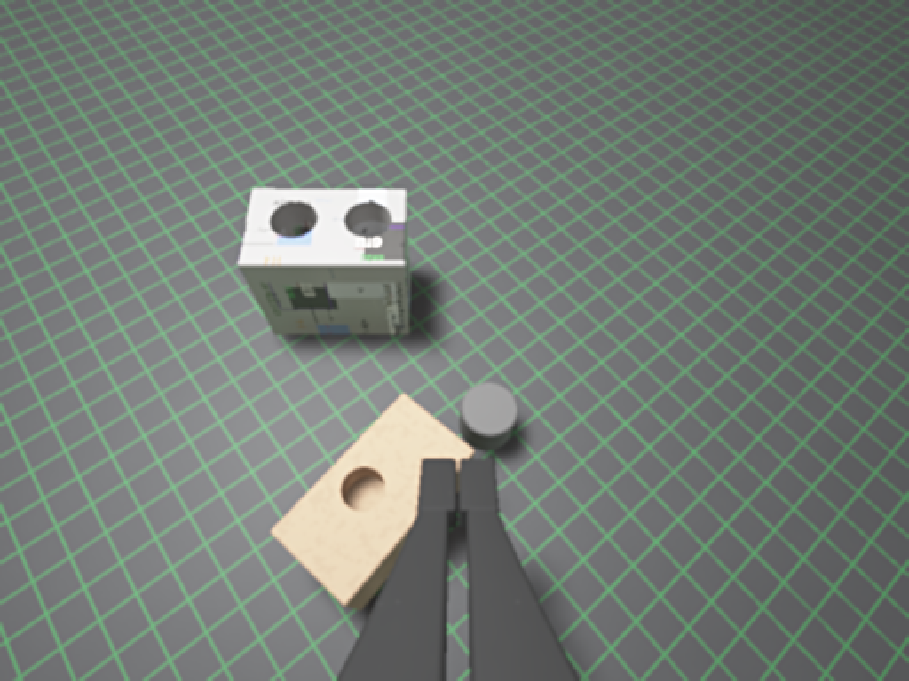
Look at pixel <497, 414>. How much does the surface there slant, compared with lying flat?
Around 0°.
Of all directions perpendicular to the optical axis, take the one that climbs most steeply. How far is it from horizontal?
Around 28°.
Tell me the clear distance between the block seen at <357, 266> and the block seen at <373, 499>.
Around 5 cm.
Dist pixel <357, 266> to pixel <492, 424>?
Around 8 cm.
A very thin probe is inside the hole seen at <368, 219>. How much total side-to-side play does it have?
Around 2 cm.
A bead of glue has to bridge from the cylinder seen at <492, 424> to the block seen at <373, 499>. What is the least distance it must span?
Around 1 cm.
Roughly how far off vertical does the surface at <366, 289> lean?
Around 0°.
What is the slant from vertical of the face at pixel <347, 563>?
Around 90°.
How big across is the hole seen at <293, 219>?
Around 2 cm.
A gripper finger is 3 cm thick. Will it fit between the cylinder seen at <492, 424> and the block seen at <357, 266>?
Yes.
